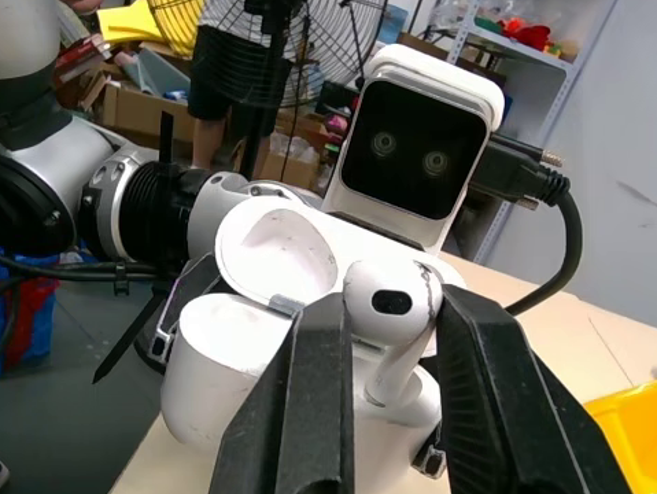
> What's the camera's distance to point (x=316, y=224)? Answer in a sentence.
Relative to the camera, point (x=316, y=224) sits at a depth of 14.9 cm.
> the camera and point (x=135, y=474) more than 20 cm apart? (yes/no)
yes
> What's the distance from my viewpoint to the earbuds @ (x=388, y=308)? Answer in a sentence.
Seen from the camera, the earbuds @ (x=388, y=308) lies at a depth of 9.5 cm.
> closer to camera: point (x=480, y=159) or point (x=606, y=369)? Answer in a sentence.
Of point (x=606, y=369) and point (x=480, y=159), the one nearer the lens is point (x=480, y=159).
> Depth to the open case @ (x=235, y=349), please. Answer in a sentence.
The open case @ (x=235, y=349) has a depth from the camera of 11.5 cm.
